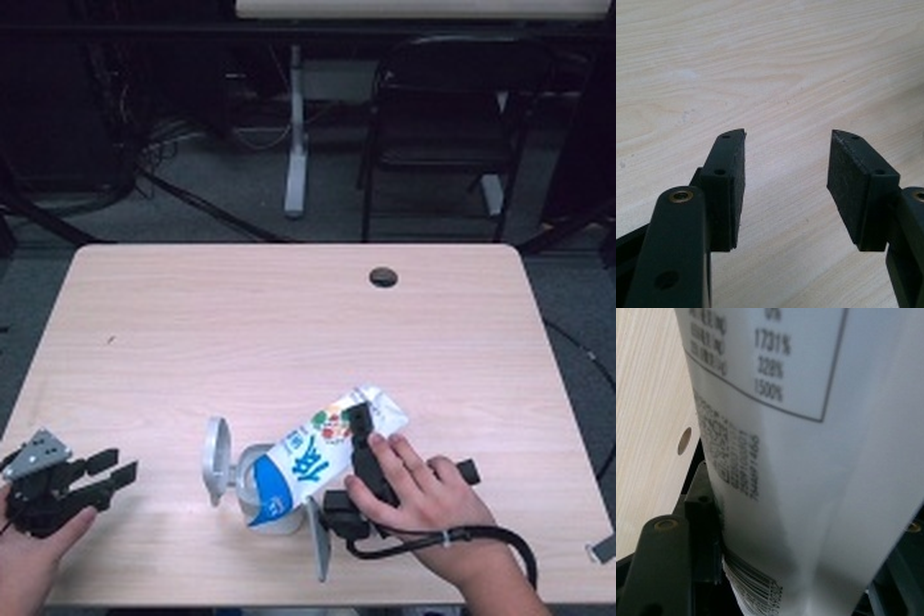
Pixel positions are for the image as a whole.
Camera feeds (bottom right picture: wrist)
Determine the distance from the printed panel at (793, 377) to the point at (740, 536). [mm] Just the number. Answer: 46
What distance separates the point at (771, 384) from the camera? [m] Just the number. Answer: 0.048
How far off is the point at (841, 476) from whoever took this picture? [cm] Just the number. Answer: 5.5
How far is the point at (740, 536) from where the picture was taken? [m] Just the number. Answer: 0.076
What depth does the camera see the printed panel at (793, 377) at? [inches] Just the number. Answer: 1.8
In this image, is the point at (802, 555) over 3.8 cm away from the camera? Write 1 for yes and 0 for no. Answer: 1
